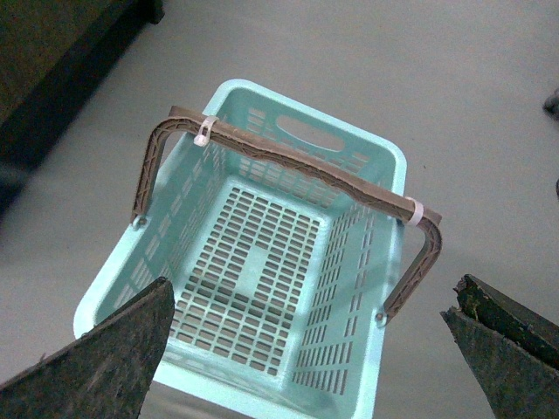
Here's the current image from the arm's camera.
From the camera's point of view, how much farther is the surface at <51, 30> than the surface at <350, 341>? In metres, please. Roughly is fine. Just the number.
0.15
From this vantage point, how far off is the basket at <263, 271>? In metres, please. Roughly is fine. Just the number.
0.55
How far away from the viewer does the surface at <220, 280> sit? In metres, please. Roughly is fine. Just the number.
0.52
If I'm looking through this camera, how far away is the surface at <227, 305>? In metres, please. Roughly is fine. Just the number.
0.51
